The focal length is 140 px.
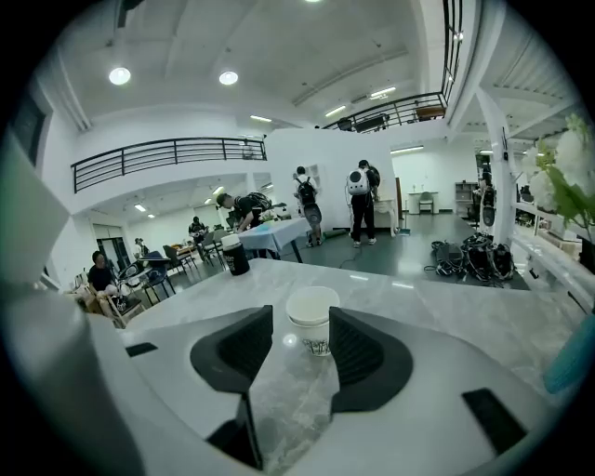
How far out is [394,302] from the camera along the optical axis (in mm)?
245

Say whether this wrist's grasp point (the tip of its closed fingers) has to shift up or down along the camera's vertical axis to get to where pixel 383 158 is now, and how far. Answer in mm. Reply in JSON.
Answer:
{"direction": "up", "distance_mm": 1889}

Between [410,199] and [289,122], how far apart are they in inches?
245.40

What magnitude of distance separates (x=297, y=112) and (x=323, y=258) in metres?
7.627

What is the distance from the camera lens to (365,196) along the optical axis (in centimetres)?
230.4

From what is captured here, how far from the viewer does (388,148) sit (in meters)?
2.522

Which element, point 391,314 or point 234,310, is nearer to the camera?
point 391,314

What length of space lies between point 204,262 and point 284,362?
436.4 cm

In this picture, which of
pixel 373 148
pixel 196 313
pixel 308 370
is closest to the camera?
pixel 308 370

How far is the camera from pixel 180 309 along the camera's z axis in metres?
0.341

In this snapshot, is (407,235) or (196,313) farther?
(407,235)

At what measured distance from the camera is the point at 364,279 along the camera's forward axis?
0.351m

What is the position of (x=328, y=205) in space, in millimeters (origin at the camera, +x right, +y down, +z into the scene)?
(743, -910, 3632)

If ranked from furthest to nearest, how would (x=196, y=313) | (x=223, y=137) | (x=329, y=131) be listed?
(x=223, y=137) → (x=329, y=131) → (x=196, y=313)

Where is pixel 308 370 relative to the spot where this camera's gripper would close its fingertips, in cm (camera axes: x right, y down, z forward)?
(1.8, 13.8, 5.5)

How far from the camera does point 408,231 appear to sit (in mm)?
2519

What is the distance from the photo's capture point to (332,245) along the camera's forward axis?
110.81 inches

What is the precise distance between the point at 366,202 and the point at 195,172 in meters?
4.382

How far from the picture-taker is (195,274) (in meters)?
2.734

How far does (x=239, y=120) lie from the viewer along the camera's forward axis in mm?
4504

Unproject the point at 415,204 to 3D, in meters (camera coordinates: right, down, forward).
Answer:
(3.944, -1.214, 3.985)

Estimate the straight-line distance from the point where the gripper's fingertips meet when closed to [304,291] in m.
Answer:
0.105

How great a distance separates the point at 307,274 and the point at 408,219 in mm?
4450

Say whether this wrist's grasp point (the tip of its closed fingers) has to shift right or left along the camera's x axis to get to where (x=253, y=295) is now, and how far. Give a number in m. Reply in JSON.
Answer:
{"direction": "left", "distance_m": 0.131}

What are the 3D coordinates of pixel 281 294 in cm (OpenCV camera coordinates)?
(-5.3, 14.8, 36.6)

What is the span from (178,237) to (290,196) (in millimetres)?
5618

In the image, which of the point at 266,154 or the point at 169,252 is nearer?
the point at 169,252
